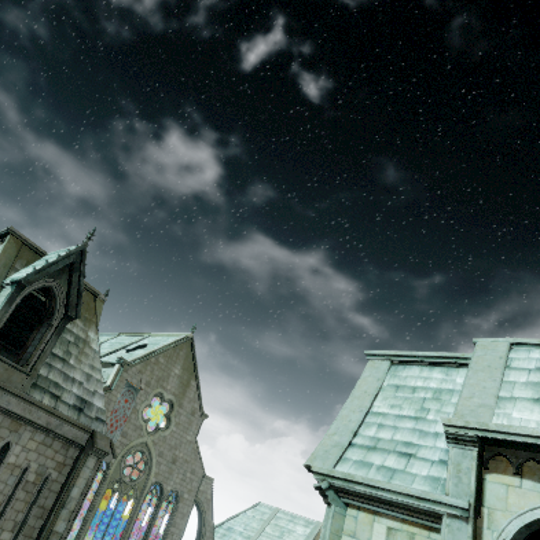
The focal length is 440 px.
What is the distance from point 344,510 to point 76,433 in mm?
11889

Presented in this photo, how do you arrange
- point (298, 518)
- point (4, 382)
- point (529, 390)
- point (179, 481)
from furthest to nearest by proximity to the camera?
point (298, 518) → point (179, 481) → point (4, 382) → point (529, 390)

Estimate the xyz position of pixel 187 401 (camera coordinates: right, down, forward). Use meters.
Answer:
(-8.35, 13.02, 42.63)

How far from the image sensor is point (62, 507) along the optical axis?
53.9ft

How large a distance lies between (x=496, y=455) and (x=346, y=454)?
3390 mm

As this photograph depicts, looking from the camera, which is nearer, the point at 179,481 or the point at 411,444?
the point at 411,444

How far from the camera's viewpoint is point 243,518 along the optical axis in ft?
177

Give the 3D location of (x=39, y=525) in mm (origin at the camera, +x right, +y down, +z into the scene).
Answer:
(-8962, 9877, 16103)

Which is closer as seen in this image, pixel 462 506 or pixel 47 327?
pixel 462 506

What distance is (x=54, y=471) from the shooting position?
16.8 m

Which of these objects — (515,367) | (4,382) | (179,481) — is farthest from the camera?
(179,481)

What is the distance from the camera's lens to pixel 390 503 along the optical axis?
399 inches

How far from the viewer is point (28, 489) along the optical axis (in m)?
15.9

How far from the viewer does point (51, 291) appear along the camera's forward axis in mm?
18575

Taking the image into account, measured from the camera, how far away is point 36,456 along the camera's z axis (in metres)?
16.3

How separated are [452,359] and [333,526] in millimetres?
5910

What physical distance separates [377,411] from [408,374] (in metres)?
1.73

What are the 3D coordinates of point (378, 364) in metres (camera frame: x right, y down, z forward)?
(3.37, 3.07, 14.66)

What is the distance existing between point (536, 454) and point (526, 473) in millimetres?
435

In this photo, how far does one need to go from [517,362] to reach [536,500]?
326 centimetres

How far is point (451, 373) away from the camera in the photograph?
13.4 metres

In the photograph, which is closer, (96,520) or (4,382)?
(4,382)

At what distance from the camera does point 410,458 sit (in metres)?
11.0
